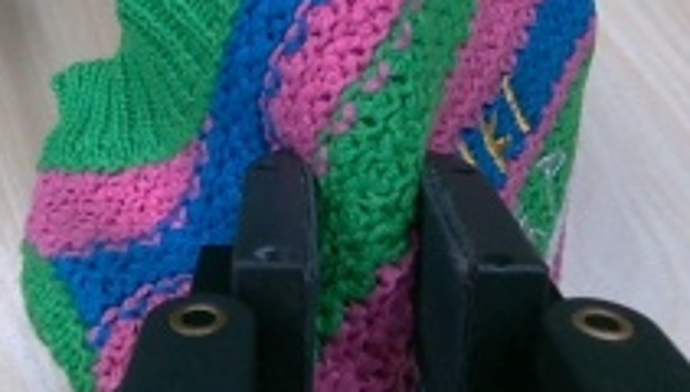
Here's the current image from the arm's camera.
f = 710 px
### What's the 3D distance pixel (109,311) to pixel (17,27)?
Roughly 7.2 inches.

### How far is pixel (636,21) from where the picture was taken?
Roughly 9.7 inches.

### From the camera, how far is pixel (410,302)?
Its depth is about 3.6 inches.

### depth check: pixel (364,282) vs pixel (168,207), which is farther
Pixel (168,207) is farther.

